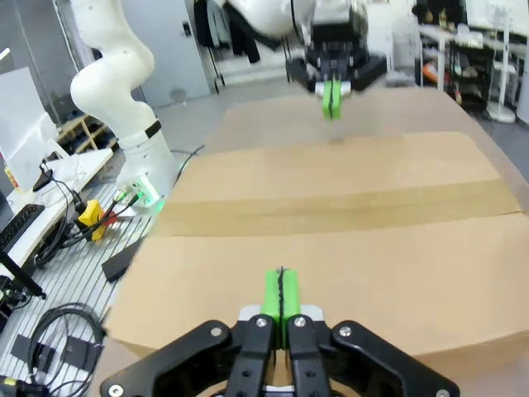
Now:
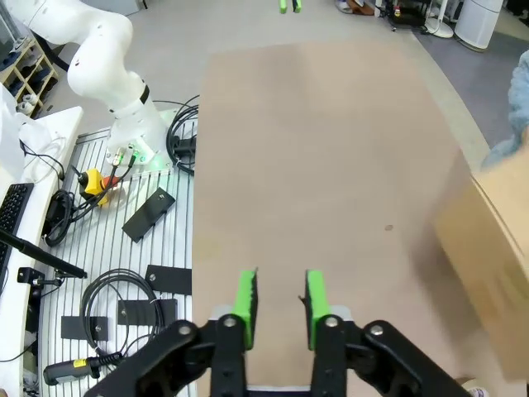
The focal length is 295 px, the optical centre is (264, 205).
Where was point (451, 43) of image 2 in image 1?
[514, 128]
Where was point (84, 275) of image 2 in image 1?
[42, 296]
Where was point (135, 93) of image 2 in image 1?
[141, 123]
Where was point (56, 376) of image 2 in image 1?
out of view
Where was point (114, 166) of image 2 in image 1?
[114, 201]
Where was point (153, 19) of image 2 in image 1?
[221, 102]
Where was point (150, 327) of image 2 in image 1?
[86, 372]
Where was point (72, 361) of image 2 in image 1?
[5, 377]
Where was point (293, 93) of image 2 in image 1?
[311, 133]
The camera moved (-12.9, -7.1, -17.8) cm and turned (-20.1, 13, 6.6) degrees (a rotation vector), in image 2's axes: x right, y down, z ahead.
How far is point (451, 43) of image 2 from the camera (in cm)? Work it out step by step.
Same point in image 1: (514, 128)
Lens distortion: too large to triangulate
Depth by eye ≈ 214.2 cm
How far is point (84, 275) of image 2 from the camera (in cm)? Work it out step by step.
Same point in image 1: (42, 296)
Lens distortion: too large to triangulate
Depth by eye ≈ 57.8 cm
